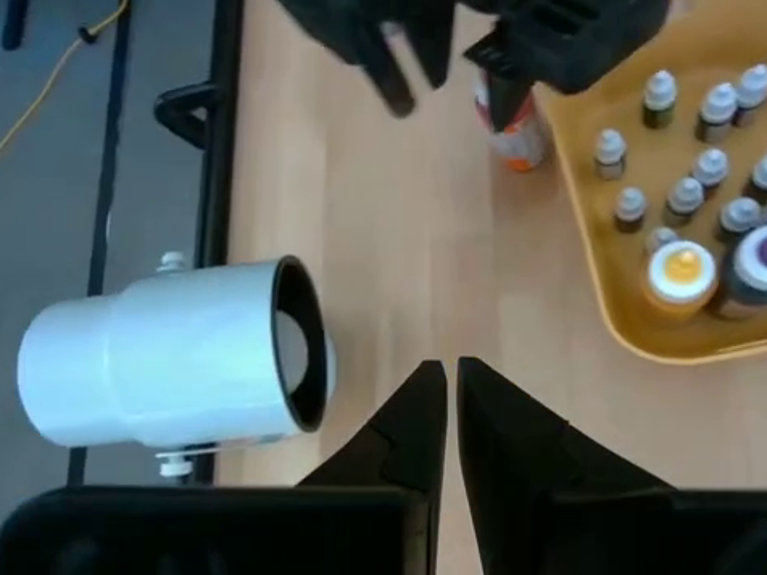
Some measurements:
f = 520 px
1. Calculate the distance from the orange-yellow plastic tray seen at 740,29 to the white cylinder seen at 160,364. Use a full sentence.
The 3D distance between the orange-yellow plastic tray seen at 740,29 and the white cylinder seen at 160,364 comes to 380 millimeters.
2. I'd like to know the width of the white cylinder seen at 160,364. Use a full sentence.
In reality, the white cylinder seen at 160,364 is 97 millimeters wide.
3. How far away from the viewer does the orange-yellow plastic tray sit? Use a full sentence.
The orange-yellow plastic tray sits 305 millimeters from the camera.
